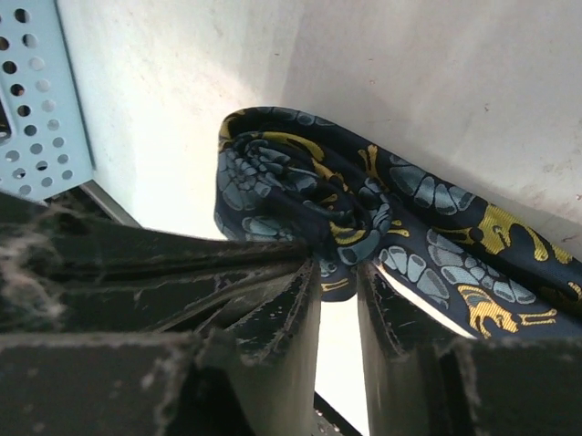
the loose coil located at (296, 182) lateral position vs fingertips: 1.6 cm left
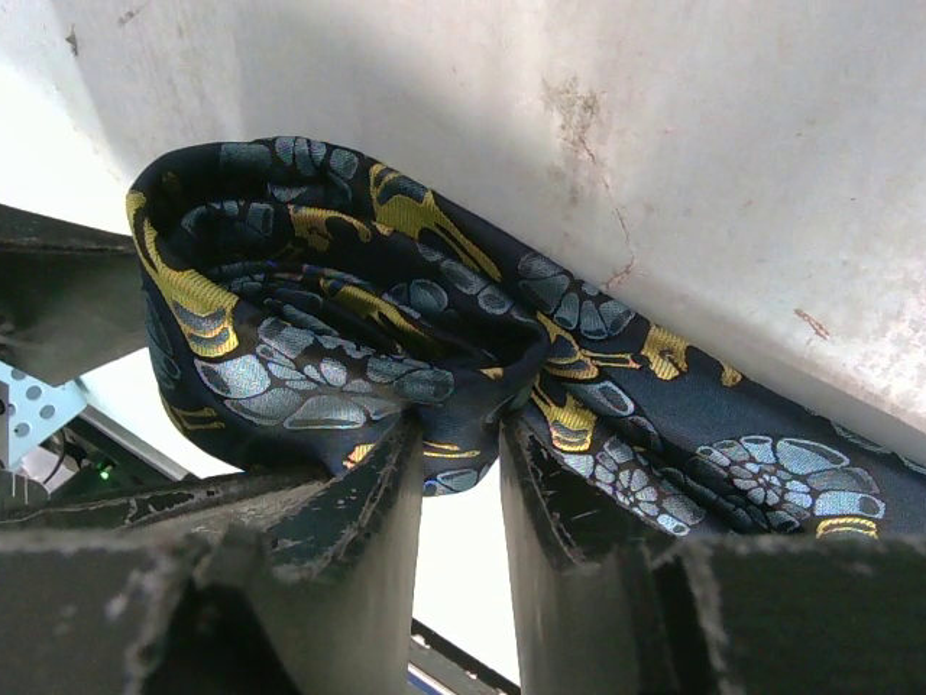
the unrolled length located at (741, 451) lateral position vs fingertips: 5.8 cm right
